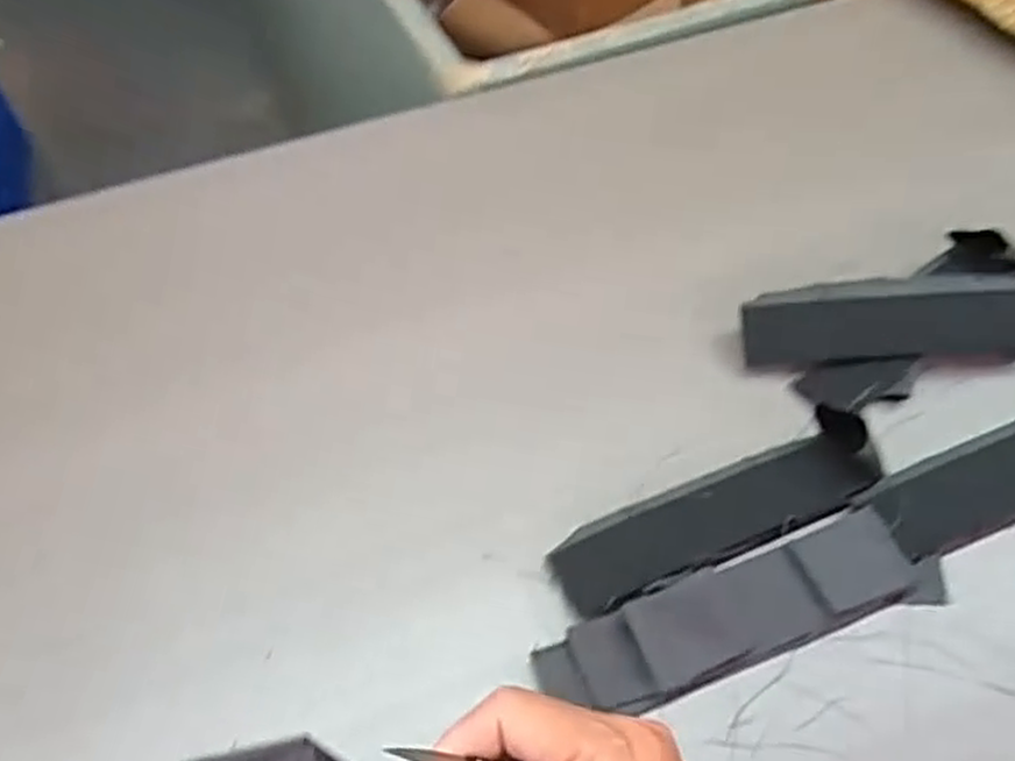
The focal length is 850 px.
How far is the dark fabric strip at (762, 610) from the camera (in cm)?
43.6
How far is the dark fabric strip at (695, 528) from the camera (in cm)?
45.9
